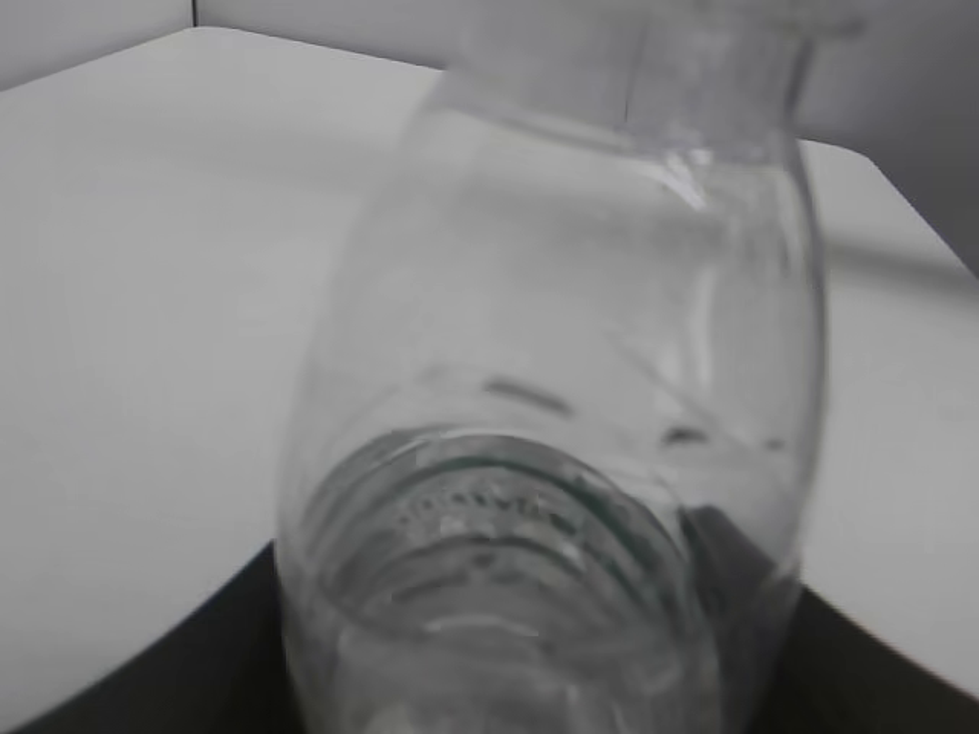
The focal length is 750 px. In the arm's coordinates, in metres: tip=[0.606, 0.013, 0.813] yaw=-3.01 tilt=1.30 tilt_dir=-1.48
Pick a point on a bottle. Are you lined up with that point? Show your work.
Bottle: pixel (565, 459)
Spot straight below the gripper: below the picture
Gap right in the picture ≈ 0.030 m
Gap up in the picture ≈ 0.092 m
Picture right, in the arm's axes = (cos(yaw), sin(yaw)) = (cos(-3.01), sin(-3.01)) = (-0.991, -0.131)
Picture up, in the arm's axes = (-sin(yaw), cos(yaw)) = (0.131, -0.991)
Move = gap right × picture right + gap up × picture up = 0.030 × (-0.991, -0.131) + 0.092 × (0.131, -0.991) = (-0.018, -0.095) m
Goal = tip + move = (0.606, 0.013) + (-0.018, -0.095) = (0.588, -0.082) m
Distance to move = √((-0.018)² + (-0.095)²) = 0.097 m
Lined up (within 0.02 m)? 0.097 ≥ 0.02, so no
